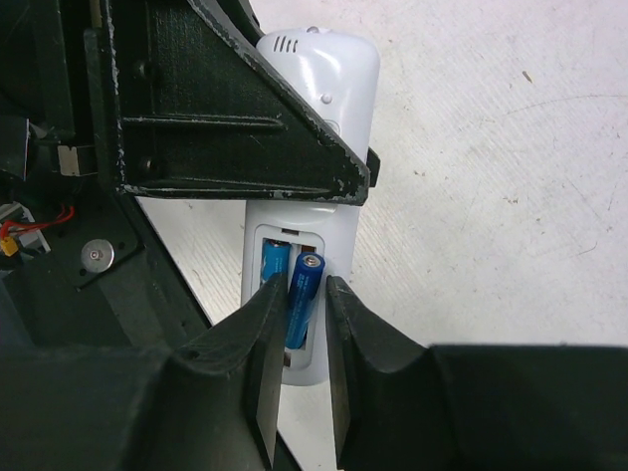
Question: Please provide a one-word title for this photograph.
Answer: Batteries

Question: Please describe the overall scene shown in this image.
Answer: A white remote control with an open battery compartment is held by a black gripper above a pale surface. Dark gripper fingers at the bottom of the view hold a blue battery at the compartment, where another blue battery is visible. Part of a black mechanical structure with red wires appears on the left.

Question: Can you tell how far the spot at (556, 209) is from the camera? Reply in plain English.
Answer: It's about 32.3 cm away.

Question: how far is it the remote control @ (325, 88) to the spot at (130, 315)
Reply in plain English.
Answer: They're about 28.5 cm apart.

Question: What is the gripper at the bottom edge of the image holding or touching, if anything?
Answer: It is holding a blue cylindrical battery.

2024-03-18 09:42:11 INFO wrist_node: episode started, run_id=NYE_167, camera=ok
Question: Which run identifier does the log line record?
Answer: The run identifier is NYE_167.

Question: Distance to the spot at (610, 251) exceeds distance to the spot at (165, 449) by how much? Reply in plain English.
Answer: The gap is 28.0 cm.

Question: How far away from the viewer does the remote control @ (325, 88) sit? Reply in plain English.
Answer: It's 12.8 cm away.

